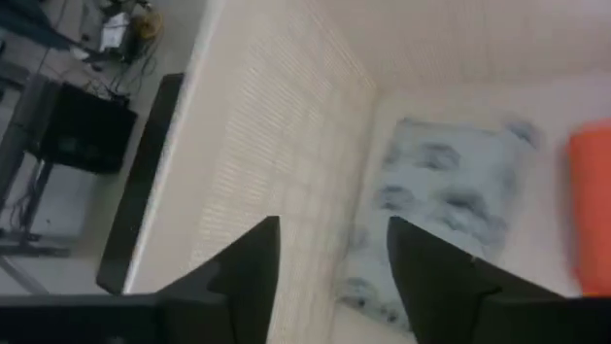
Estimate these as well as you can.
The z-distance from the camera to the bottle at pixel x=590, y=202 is 0.209 m.
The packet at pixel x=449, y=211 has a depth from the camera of 0.253 m.
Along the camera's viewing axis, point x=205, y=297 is 0.054 m out.
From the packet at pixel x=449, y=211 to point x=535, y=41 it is 0.142 m.
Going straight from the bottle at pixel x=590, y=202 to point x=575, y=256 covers 0.040 m.
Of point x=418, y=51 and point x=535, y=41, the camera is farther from point x=418, y=51.
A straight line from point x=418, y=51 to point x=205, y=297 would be 0.279 m long.
